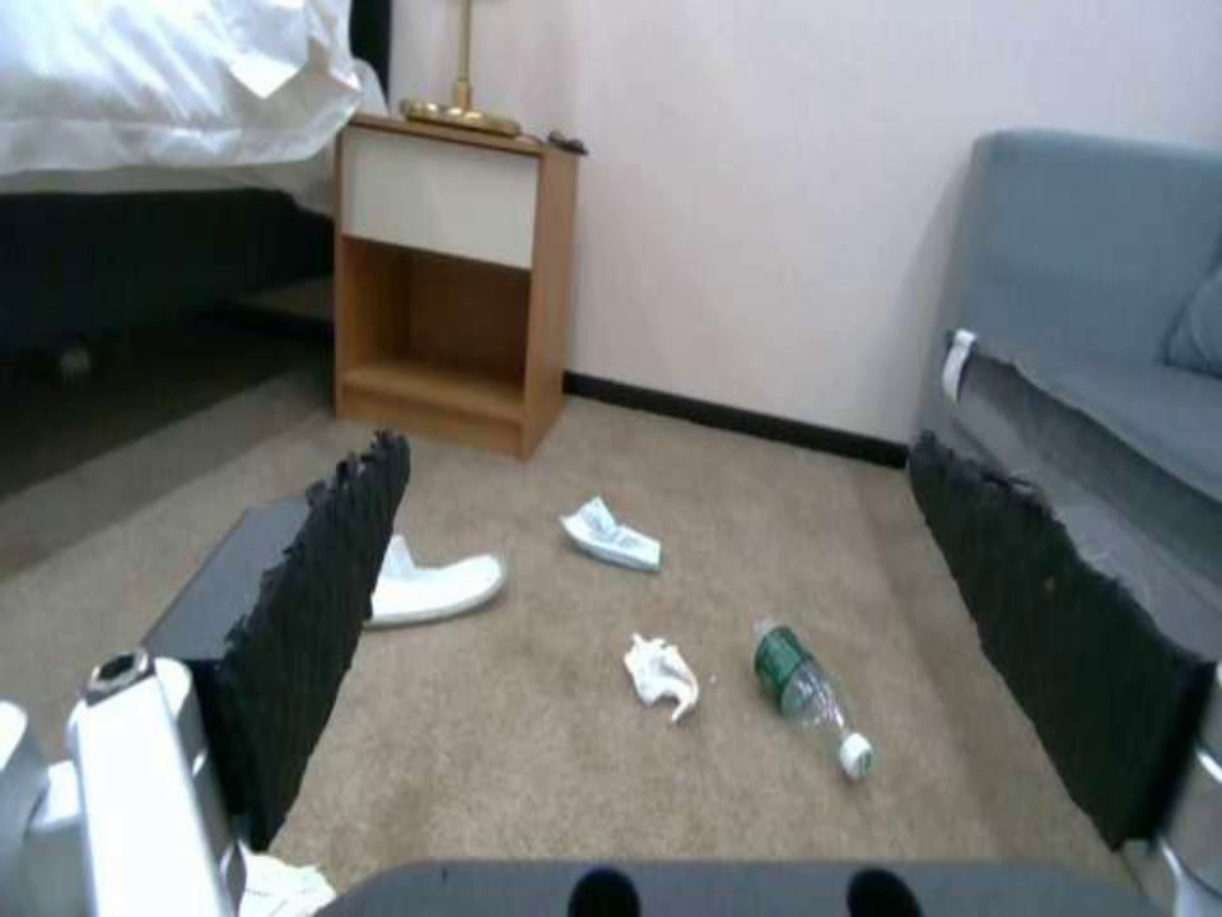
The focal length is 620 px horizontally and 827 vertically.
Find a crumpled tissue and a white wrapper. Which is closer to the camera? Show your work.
Crumpled tissue: at (662, 673), depth ~ 73.3 cm
White wrapper: at (614, 534), depth ~ 95.8 cm
Compare the depths: 73.3 < 95.8
Closer to the camera: crumpled tissue
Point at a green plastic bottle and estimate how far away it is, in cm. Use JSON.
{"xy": [803, 683], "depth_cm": 69.9}
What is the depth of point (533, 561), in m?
0.91
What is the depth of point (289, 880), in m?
0.48
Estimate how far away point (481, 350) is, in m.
1.46
